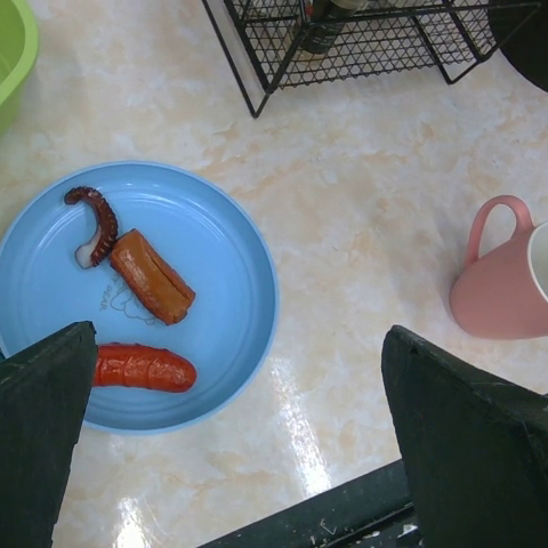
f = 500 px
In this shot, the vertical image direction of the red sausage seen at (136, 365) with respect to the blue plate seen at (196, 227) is down.
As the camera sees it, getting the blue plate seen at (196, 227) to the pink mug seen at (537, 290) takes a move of 24.2 centimetres to the right, 4.8 centimetres down and 5.1 centimetres back.
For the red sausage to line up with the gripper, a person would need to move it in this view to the right.
